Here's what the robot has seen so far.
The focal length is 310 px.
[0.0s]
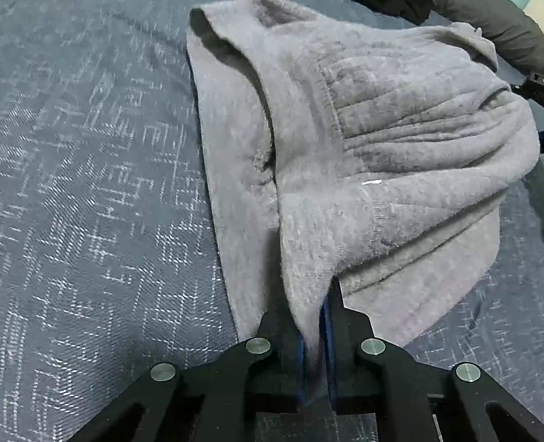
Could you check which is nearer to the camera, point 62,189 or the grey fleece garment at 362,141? point 62,189
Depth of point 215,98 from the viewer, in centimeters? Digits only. 16.4
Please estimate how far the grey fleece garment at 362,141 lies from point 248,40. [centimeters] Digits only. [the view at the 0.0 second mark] 9.6
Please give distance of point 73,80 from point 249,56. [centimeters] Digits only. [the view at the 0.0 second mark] 12.1
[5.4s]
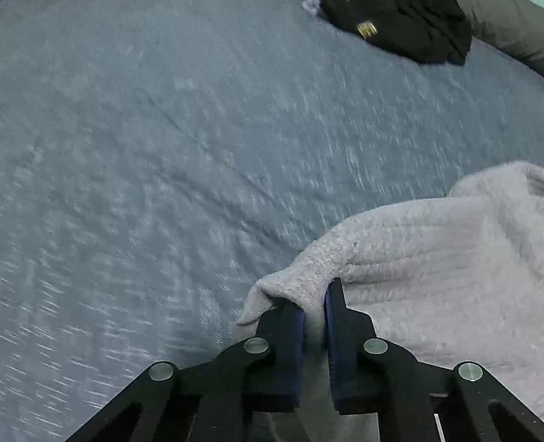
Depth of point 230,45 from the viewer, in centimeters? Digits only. 35.5
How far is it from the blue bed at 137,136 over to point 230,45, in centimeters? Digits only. 19.2
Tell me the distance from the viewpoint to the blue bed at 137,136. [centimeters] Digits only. 25.5
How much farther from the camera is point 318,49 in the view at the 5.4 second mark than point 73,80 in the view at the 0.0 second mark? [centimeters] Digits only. 22.8
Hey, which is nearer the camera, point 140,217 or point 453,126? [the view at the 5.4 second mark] point 140,217
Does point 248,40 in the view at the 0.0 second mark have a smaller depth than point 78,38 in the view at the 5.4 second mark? Yep
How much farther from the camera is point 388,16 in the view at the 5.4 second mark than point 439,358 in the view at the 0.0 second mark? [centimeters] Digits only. 28.3
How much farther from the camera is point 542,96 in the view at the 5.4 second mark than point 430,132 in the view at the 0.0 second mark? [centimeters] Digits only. 39.8
